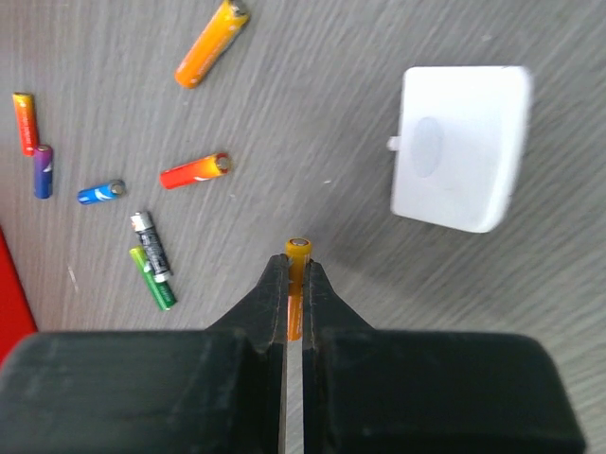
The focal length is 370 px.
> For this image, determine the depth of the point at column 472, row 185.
0.114m from the camera.
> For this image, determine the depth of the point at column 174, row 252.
0.217m from the camera.
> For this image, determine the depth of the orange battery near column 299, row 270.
0.141m from the camera.
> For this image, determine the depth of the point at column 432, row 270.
0.134m from the camera.
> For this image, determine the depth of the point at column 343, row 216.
0.147m from the camera.
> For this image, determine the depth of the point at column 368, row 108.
0.128m from the camera.
